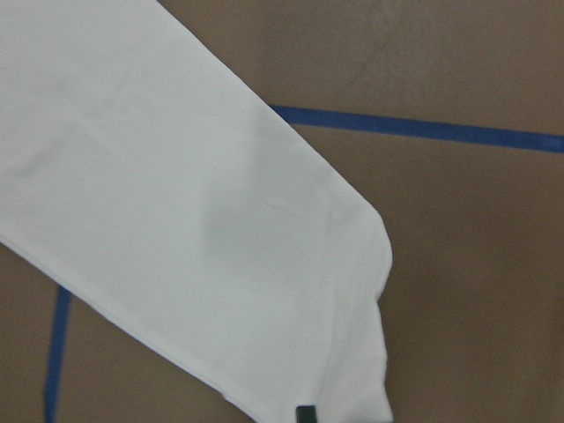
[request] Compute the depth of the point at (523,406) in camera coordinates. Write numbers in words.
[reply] two hundred twenty-seven millimetres
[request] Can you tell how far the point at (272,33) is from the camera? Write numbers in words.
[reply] two hundred fifty millimetres
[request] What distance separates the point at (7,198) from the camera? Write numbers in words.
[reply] two hundred sixty-three millimetres
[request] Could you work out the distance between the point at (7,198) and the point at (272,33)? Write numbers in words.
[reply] two hundred millimetres
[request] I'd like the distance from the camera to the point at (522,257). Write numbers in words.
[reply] two hundred thirty millimetres
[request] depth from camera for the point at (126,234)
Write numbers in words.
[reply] two hundred fifty-three millimetres
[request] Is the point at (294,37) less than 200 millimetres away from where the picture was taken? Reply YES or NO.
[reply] NO
